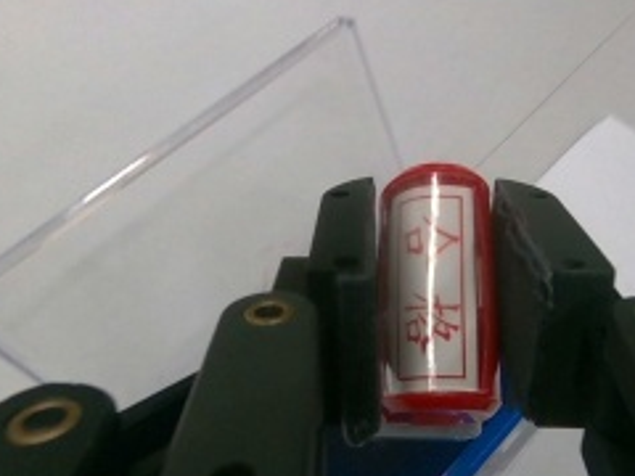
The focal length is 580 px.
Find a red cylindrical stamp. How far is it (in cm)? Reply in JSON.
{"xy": [435, 244], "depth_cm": 10.5}
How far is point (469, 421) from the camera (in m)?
0.105
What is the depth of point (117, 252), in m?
0.246
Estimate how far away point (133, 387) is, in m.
0.220
